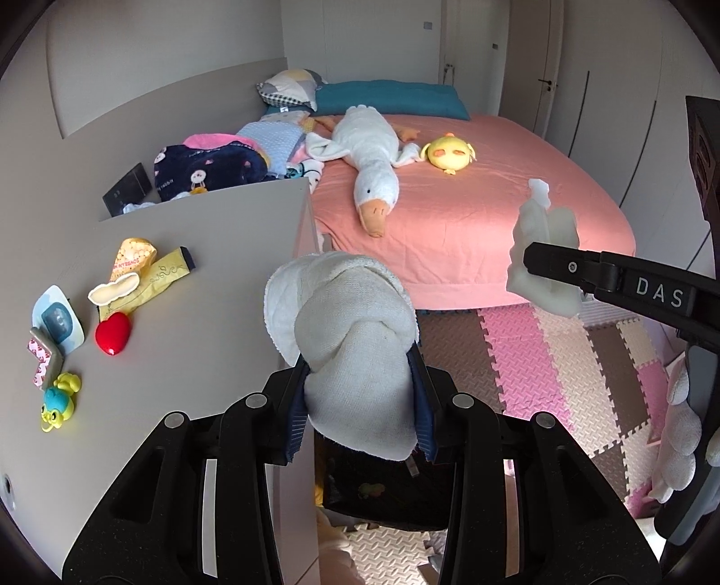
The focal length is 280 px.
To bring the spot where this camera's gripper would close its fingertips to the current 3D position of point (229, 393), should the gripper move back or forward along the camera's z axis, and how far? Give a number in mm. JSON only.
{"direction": "forward", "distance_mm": 50}

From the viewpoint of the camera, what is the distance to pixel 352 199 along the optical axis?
2.728ft

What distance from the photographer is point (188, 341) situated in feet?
0.687

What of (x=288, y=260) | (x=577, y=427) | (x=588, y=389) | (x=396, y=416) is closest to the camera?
(x=396, y=416)

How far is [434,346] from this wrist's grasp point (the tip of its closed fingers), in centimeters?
94.4

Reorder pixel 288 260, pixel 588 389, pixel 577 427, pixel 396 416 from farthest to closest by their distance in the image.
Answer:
1. pixel 588 389
2. pixel 577 427
3. pixel 288 260
4. pixel 396 416

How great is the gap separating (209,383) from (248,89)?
1658 mm

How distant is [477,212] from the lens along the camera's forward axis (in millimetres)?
827

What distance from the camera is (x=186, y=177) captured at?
52.0cm

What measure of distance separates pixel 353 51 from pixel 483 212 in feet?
7.866

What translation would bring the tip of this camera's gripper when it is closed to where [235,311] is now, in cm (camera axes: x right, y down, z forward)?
(-11.3, -1.3, 10.1)

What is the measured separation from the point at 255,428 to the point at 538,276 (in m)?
0.151

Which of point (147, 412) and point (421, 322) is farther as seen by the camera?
point (421, 322)

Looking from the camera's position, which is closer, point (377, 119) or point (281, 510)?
point (281, 510)

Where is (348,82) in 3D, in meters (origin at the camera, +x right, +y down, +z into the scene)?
(-0.089, -1.468, 1.599)

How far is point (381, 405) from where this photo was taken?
9.4 centimetres

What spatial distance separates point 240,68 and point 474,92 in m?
3.547

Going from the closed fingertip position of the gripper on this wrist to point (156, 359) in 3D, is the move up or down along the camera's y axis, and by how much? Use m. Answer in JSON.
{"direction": "down", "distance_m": 0.031}

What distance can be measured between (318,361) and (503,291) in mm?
1084

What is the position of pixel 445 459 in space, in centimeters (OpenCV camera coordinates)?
(2.3, 4.8, 6.4)

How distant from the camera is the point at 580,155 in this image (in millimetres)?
1598

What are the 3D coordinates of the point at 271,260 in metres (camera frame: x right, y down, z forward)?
(-0.092, -0.027, 0.275)

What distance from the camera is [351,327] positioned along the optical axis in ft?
0.335

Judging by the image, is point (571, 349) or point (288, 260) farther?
point (571, 349)

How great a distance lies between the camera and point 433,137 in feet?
4.127

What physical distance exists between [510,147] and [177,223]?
1.606 m

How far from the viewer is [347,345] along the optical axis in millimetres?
99
